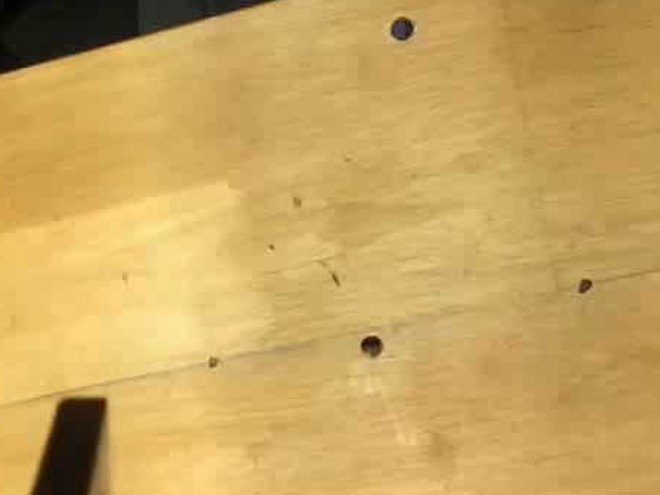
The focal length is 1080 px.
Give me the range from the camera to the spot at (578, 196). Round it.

45 cm

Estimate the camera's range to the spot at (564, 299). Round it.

46 cm

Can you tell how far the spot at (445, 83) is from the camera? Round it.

45 cm

